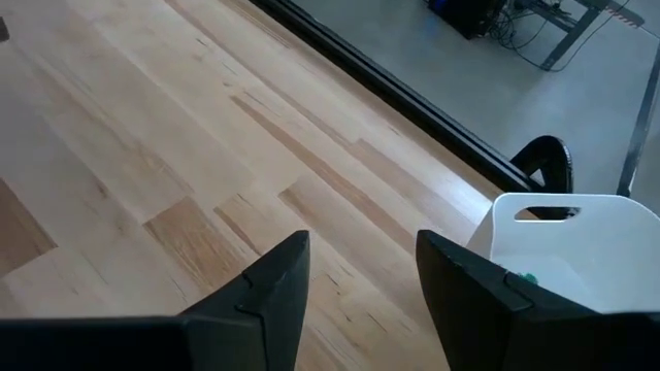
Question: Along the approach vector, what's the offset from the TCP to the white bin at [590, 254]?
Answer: 6.0 inches.

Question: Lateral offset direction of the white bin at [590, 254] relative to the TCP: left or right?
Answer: Right.

